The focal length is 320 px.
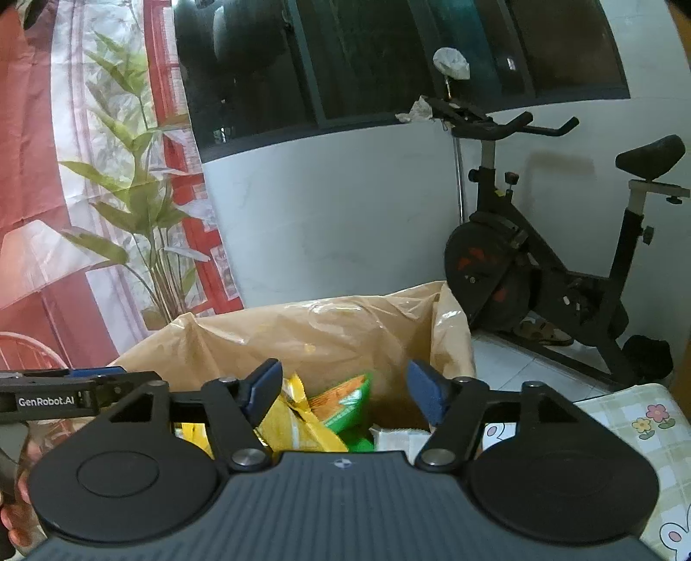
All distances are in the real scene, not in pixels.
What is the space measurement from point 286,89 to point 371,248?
2.595 feet

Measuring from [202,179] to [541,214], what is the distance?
1.242 m

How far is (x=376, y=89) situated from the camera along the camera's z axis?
131.9 centimetres

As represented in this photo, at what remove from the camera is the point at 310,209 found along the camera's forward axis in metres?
1.166

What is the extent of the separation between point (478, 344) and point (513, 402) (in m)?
1.360

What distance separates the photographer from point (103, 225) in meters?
0.497

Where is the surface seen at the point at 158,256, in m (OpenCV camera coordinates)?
(-0.401, -0.063, 0.622)

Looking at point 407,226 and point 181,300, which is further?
point 407,226

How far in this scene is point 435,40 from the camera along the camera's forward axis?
4.286 ft

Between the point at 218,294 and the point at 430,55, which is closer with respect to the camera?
the point at 218,294

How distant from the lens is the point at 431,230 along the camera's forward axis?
4.671 feet

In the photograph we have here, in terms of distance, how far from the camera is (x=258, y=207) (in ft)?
3.530

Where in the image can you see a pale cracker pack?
(397,436)

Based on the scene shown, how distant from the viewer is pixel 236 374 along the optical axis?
12.60 inches

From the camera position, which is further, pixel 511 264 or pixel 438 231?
pixel 438 231

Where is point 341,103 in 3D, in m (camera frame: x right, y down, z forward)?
(-0.004, -0.804, 1.266)

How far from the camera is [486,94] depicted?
127.4cm

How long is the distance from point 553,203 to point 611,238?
0.949ft
